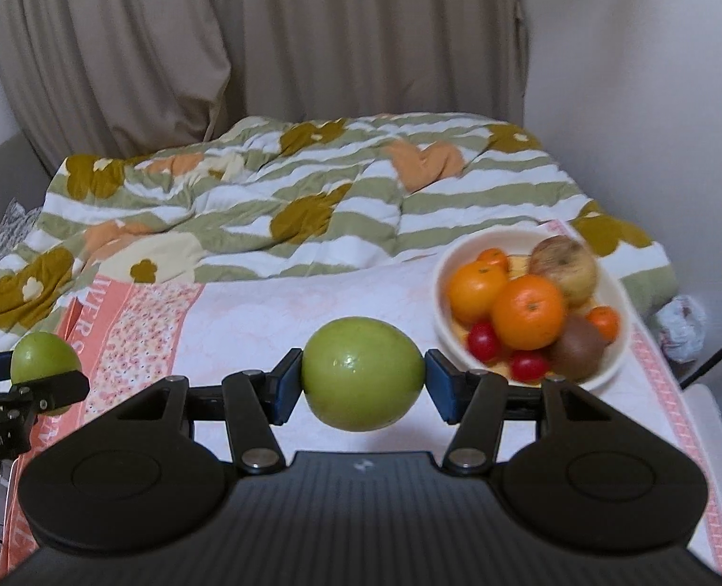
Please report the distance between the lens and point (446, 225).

Approx. 73.4cm.

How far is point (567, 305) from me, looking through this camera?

Approx. 27.5cm.

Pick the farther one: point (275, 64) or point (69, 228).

Point (275, 64).

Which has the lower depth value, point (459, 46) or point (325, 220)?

Point (325, 220).

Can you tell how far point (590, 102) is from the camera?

Approx. 76.7cm.

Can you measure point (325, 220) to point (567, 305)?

Approx. 53.4cm.

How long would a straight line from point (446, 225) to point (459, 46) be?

Approx. 92.4cm.

